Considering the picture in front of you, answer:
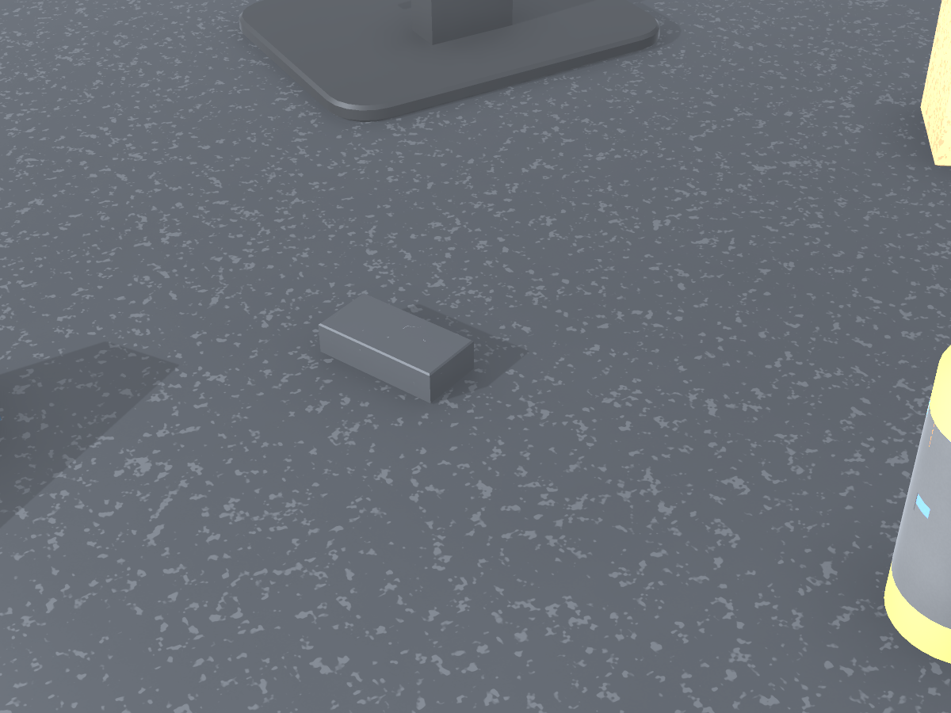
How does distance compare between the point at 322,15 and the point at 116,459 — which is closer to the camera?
the point at 116,459

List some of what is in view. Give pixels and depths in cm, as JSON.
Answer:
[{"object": "block", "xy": [397, 347], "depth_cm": 57.7}]

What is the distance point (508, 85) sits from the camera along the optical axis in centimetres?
80.1

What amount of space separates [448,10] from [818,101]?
0.218 m

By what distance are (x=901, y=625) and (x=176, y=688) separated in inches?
9.44

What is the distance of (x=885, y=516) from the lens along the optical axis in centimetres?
51.7

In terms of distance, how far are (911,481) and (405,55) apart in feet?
1.502

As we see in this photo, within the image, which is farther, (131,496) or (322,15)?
(322,15)

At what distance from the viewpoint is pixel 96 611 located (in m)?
0.482

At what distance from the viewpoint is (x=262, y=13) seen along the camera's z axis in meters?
0.864

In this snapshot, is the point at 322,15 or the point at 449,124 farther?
the point at 322,15

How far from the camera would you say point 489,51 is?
0.819 meters

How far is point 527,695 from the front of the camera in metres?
0.451

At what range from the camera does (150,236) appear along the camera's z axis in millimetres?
677

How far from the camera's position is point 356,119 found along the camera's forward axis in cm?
76.8

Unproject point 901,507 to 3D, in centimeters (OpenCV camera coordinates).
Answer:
(15.7, 5.6, 52.1)

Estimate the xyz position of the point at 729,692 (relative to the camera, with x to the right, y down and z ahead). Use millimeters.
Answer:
(81, 108, 452)

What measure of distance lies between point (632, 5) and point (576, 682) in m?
0.529
